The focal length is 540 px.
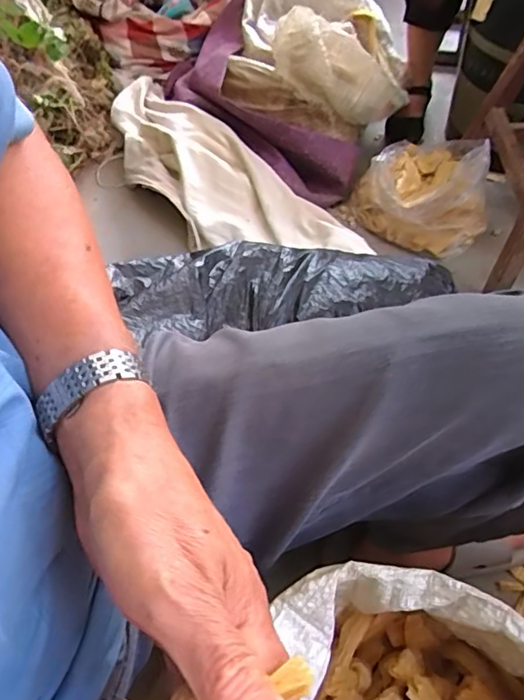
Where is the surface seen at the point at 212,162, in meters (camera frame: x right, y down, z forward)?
(-0.096, -0.366, 1.055)

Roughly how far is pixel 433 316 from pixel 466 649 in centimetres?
31.5

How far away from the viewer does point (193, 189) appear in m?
1.037

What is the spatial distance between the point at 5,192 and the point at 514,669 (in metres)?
0.469

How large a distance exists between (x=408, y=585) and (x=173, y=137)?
95.2 centimetres

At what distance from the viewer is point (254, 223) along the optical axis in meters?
1.032

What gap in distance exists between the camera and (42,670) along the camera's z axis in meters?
0.241

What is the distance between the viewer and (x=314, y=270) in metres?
0.733

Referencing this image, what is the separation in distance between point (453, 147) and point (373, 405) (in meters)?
0.939

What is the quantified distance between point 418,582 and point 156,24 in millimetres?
1463

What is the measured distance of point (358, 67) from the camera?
3.552 feet

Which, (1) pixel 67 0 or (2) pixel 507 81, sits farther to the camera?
(1) pixel 67 0

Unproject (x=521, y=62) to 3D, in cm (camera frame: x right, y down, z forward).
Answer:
(42.7, -47.3, 88.8)

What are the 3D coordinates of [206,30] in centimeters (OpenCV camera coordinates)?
(-14.2, -81.1, 137.8)

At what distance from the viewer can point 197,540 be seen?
0.652 feet

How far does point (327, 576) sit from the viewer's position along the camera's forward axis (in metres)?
0.341

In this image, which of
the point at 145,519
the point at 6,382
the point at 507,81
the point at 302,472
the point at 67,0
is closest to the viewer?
the point at 145,519

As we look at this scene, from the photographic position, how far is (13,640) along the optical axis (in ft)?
0.723

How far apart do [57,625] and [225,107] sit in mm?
1065

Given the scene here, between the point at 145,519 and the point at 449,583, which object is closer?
the point at 145,519

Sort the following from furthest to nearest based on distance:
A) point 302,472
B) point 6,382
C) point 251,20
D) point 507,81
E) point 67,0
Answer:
point 67,0
point 251,20
point 507,81
point 302,472
point 6,382

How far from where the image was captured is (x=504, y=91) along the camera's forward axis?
38.05 inches

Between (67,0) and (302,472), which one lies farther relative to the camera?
(67,0)
